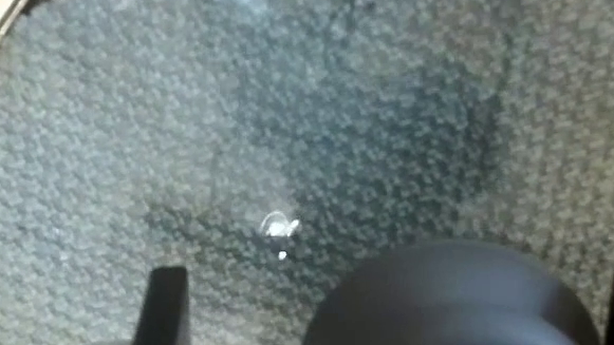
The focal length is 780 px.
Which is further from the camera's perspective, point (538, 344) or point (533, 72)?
point (533, 72)

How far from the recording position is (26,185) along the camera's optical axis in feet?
0.620

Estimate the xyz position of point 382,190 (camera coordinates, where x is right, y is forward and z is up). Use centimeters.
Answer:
(1.8, 18.9, -0.4)

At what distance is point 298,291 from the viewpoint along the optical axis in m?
0.193

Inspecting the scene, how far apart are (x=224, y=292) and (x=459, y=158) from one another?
0.066 meters

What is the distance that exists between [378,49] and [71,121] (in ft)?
0.248

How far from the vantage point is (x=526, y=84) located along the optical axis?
7.25 inches

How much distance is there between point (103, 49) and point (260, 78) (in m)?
0.038

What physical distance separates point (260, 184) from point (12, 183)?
0.062m

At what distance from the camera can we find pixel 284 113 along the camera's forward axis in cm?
18.6

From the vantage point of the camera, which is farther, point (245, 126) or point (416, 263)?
point (245, 126)

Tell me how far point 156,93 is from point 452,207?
0.076 m

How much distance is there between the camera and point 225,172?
18.8 centimetres

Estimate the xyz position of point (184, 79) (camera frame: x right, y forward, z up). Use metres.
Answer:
(-0.029, 0.184, 0.022)

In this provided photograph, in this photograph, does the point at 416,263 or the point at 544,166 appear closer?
the point at 416,263

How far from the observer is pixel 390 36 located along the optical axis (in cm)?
18.2

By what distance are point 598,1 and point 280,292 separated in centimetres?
10.0

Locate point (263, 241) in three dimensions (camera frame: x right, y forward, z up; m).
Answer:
(-0.011, 0.191, -0.017)

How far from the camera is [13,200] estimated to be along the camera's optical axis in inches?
7.48

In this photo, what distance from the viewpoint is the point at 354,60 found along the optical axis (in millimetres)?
183

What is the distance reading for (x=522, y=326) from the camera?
0.142 m
